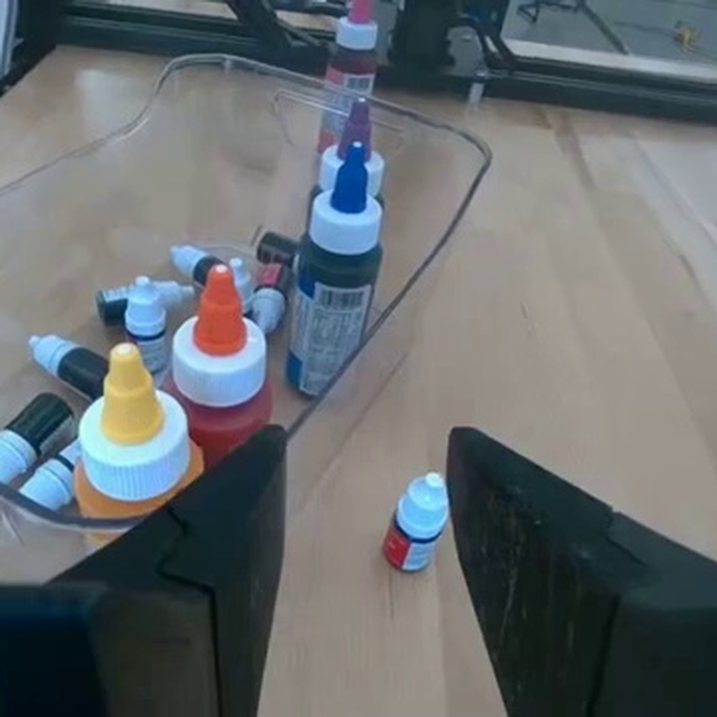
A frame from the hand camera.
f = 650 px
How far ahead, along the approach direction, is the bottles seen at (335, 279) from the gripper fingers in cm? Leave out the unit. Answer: 15.8
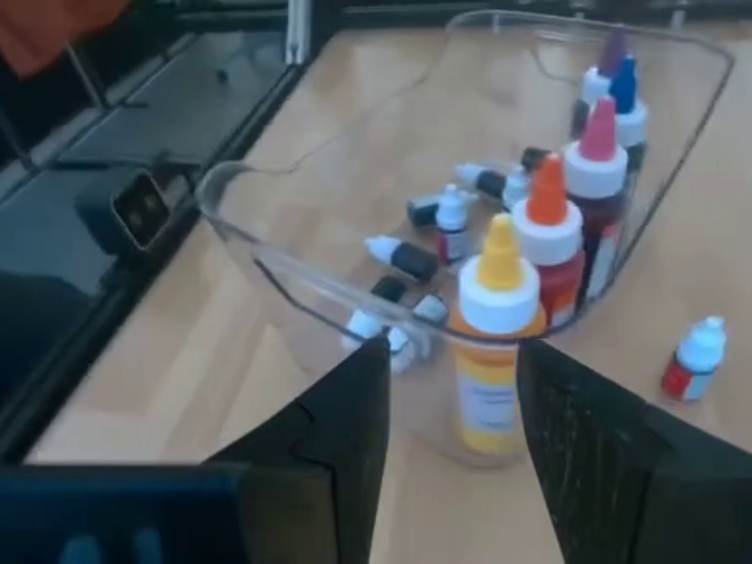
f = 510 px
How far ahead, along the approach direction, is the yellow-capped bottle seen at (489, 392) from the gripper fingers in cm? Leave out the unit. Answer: 6.0
